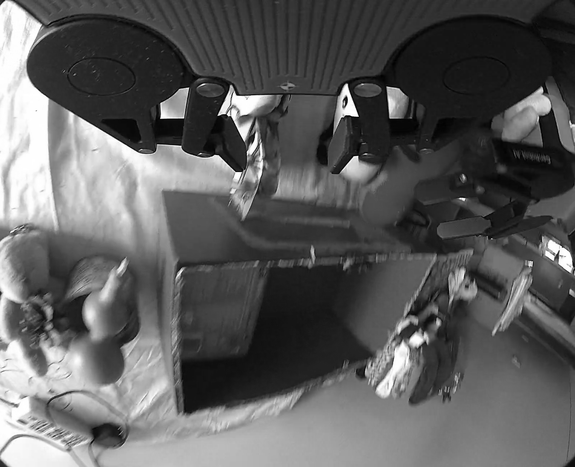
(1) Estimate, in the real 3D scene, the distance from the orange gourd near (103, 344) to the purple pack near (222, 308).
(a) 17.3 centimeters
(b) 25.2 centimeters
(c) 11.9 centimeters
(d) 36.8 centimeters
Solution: c
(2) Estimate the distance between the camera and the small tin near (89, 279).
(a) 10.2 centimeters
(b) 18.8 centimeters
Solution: b
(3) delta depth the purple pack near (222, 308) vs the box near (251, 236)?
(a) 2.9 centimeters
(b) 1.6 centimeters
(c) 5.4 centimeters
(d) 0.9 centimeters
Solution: c
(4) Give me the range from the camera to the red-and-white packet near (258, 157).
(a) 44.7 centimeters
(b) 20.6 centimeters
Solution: b
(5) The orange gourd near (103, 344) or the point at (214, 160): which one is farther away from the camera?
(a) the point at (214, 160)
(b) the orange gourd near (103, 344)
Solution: a
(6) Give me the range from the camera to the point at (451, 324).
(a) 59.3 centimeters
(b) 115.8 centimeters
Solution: a
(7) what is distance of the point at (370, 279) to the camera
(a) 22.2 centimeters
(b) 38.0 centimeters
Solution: b
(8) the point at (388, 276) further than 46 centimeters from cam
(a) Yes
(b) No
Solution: b
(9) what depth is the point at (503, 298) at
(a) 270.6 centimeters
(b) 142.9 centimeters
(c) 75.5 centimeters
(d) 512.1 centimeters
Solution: c
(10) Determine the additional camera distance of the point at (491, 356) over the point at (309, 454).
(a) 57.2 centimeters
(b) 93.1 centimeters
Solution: a
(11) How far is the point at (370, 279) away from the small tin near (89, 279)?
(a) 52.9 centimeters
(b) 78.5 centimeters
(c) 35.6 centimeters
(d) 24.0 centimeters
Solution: c
